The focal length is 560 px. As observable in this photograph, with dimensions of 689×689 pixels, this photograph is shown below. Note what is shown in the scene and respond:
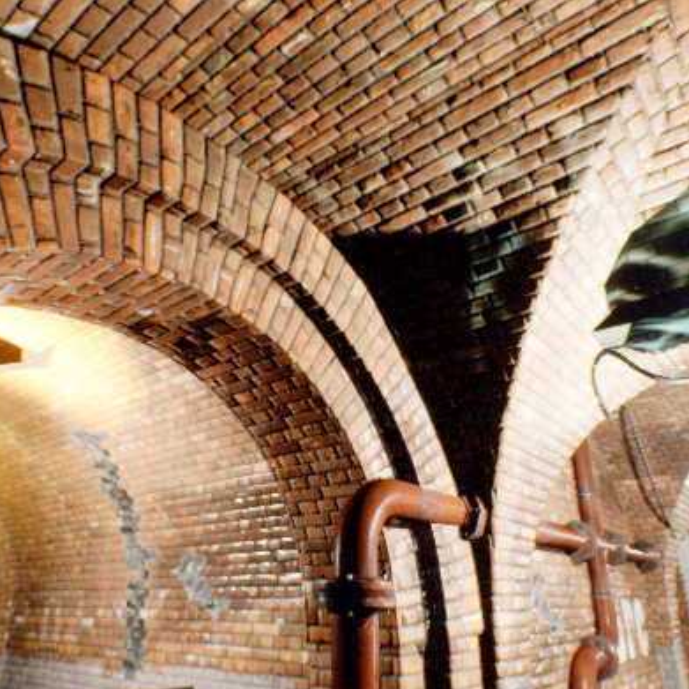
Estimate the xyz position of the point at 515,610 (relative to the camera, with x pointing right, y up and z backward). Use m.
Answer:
(1.13, -1.75, -3.63)

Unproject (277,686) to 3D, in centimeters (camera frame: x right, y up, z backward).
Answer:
(-52, -266, -429)

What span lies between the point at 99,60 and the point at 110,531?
5101mm

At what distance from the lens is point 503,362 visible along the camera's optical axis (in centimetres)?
336

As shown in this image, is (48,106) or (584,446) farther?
(584,446)

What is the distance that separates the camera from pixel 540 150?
8.67ft

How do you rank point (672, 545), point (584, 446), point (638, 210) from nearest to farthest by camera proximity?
point (638, 210) → point (584, 446) → point (672, 545)

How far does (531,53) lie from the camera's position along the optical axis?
232 cm

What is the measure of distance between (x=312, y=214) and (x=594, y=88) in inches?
59.4

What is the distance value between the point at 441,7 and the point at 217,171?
3.81 feet

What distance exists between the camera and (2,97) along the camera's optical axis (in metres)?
1.92

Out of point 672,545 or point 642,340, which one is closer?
point 642,340

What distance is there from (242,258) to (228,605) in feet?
11.2

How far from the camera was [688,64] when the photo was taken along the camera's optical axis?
2.33 meters

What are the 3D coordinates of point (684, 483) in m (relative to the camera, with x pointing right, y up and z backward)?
(4.21, -1.73, -6.85)

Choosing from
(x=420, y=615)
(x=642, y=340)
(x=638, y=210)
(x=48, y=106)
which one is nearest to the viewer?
(x=48, y=106)

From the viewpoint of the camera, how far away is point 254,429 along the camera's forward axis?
3.47 meters

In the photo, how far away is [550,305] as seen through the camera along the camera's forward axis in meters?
3.22

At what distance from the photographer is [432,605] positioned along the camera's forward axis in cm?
326

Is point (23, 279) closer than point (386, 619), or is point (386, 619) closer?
point (23, 279)

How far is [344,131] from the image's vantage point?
2.73 metres

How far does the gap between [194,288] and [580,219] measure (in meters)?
1.93

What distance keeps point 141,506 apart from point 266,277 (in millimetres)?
3726
